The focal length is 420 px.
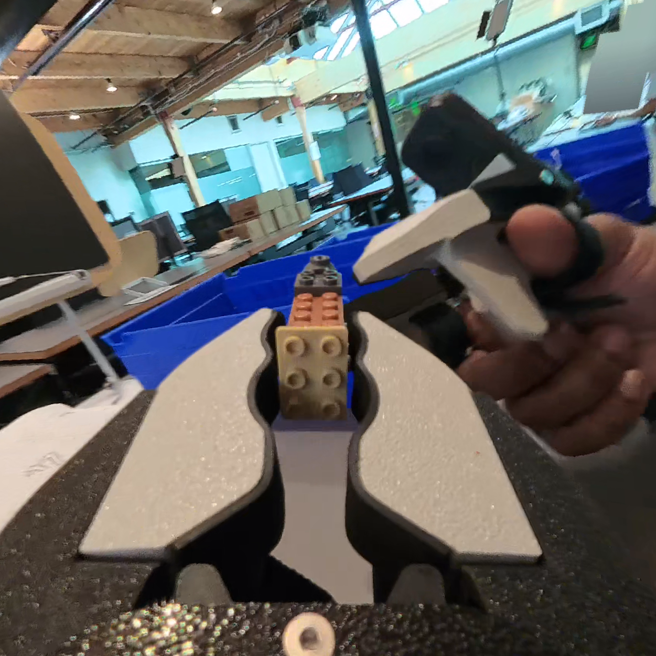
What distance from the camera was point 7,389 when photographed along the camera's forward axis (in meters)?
1.381

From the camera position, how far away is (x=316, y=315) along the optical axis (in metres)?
0.128

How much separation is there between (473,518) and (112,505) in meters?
0.058

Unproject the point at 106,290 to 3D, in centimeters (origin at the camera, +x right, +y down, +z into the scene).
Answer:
(-101.4, -16.6, 189.3)

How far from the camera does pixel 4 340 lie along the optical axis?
2.059 metres

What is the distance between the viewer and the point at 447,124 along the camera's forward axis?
0.789 ft

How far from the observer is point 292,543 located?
23.6 cm

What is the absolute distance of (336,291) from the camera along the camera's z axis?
5.53 inches

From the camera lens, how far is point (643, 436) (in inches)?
9.39

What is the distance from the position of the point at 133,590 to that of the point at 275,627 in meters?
0.021

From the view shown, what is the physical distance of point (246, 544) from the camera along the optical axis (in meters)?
0.068

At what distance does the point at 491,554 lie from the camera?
61mm

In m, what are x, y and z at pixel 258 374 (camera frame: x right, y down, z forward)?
(-0.016, 0.011, 0.096)

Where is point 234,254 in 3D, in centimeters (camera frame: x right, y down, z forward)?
(-55.4, -41.8, 246.2)
